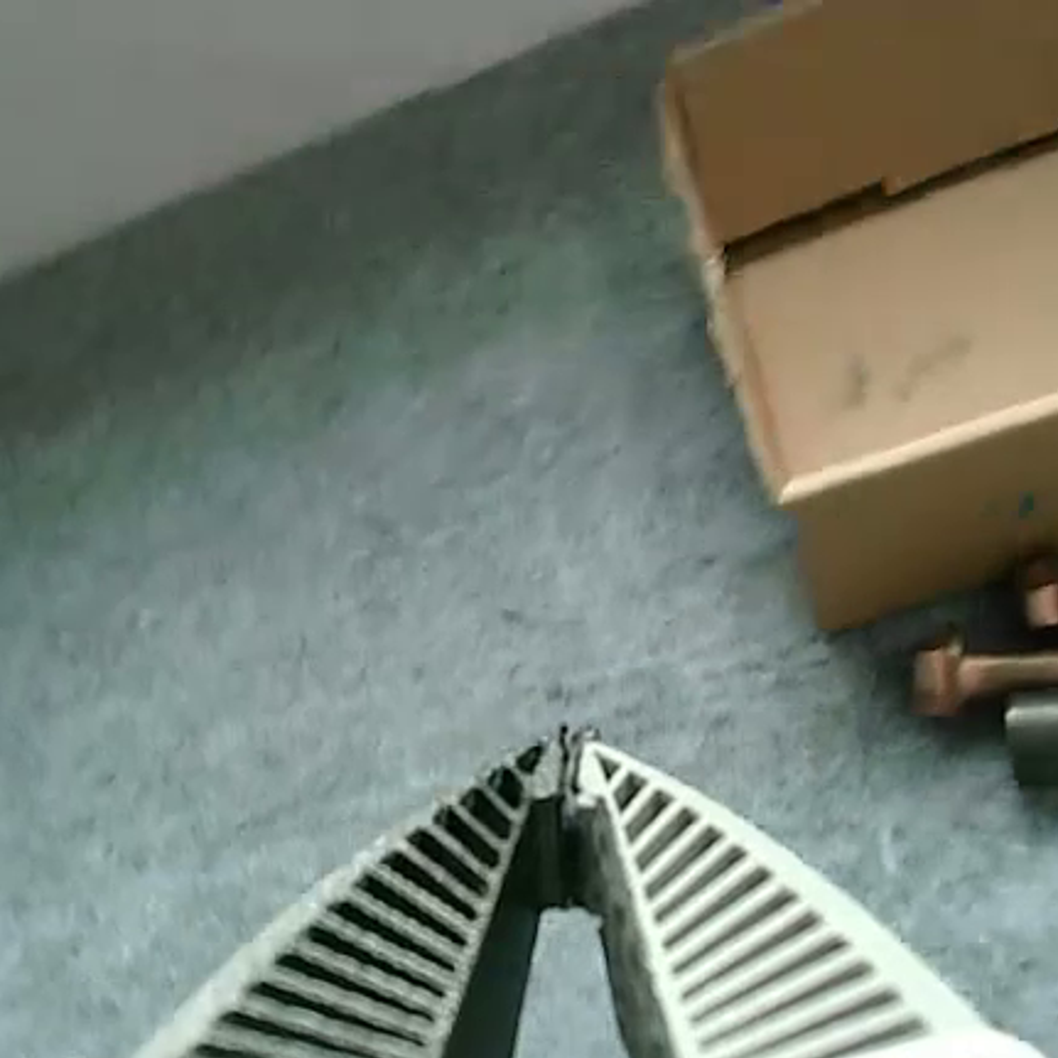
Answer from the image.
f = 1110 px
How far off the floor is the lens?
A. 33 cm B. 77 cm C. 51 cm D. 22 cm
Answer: D.
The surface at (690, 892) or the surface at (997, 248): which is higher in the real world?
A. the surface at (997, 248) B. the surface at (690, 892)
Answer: B.
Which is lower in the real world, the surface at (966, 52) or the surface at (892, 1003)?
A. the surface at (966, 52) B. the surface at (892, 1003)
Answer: A.
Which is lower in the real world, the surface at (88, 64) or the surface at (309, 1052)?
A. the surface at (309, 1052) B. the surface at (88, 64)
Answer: B.
